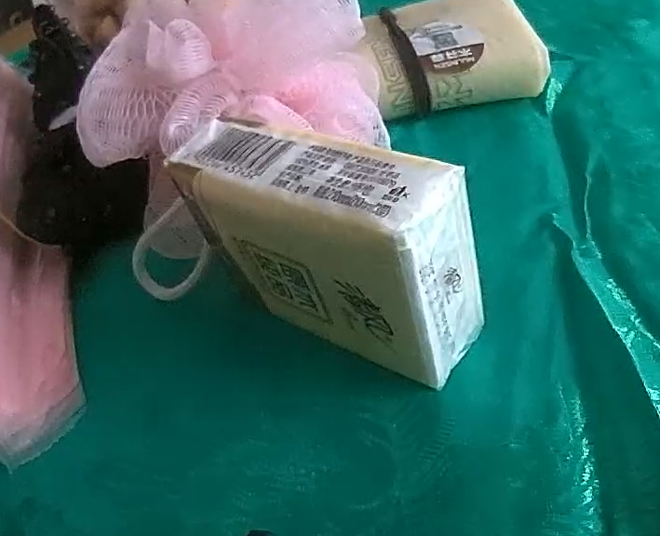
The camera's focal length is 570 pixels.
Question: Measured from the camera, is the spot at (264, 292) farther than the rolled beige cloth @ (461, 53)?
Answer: no

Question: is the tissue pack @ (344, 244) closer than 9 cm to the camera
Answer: no

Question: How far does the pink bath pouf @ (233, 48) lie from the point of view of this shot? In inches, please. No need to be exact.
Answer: 6 in

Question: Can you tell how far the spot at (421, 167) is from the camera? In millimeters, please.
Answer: 110 mm

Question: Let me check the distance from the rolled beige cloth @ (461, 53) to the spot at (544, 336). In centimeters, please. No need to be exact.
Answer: 12 cm

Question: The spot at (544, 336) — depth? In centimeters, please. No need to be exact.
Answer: 14 cm

